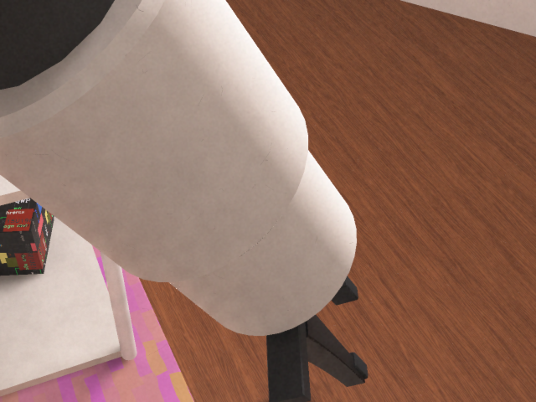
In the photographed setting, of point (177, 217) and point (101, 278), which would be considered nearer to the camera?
point (177, 217)

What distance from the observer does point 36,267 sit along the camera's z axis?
2.704 feet

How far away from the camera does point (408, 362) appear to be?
187.0 centimetres

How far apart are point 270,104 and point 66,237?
0.72 m

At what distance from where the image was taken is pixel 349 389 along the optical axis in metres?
1.81

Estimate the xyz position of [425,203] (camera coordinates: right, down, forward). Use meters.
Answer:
(0.487, 0.006, 2.293)

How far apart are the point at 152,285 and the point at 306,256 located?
184.9cm

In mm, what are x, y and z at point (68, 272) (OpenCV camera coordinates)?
(-224, 80, 835)

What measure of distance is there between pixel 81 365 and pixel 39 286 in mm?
118

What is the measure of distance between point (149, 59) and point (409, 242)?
206.3 centimetres

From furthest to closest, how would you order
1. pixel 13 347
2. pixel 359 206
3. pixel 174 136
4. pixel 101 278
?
pixel 359 206
pixel 101 278
pixel 13 347
pixel 174 136

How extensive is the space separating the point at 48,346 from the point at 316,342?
22.08 inches

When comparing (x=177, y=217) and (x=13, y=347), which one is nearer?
(x=177, y=217)

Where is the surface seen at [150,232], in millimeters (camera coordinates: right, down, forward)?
(-30, 8, 192)

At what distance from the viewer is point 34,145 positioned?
0.535 feet

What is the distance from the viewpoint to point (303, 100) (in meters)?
2.67

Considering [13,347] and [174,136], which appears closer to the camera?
[174,136]

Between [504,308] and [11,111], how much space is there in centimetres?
198.9

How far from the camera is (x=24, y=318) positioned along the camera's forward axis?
788 millimetres

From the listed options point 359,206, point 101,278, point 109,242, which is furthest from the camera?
point 359,206

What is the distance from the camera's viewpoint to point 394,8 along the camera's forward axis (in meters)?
3.16

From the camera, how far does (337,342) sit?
289mm

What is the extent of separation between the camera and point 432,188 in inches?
92.17
